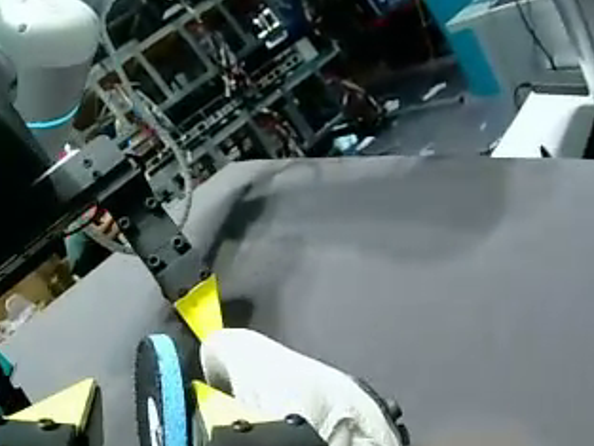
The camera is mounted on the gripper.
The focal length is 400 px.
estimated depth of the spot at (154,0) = 2.249 metres
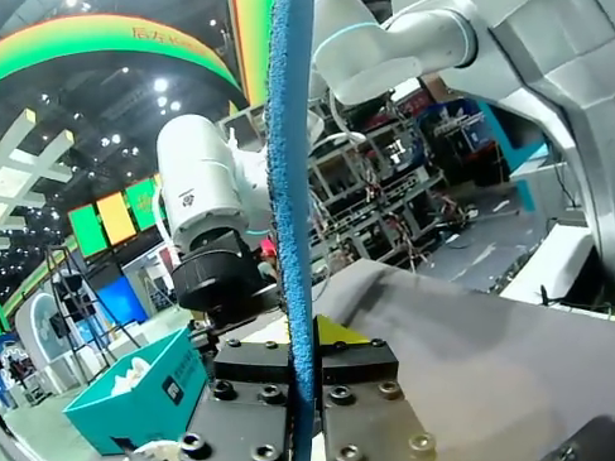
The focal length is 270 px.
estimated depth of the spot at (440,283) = 0.501 metres
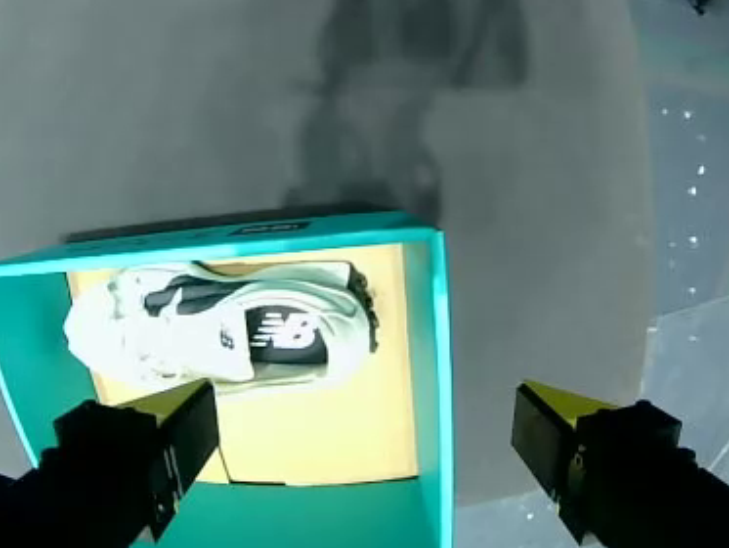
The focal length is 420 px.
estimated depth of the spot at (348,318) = 0.287 metres
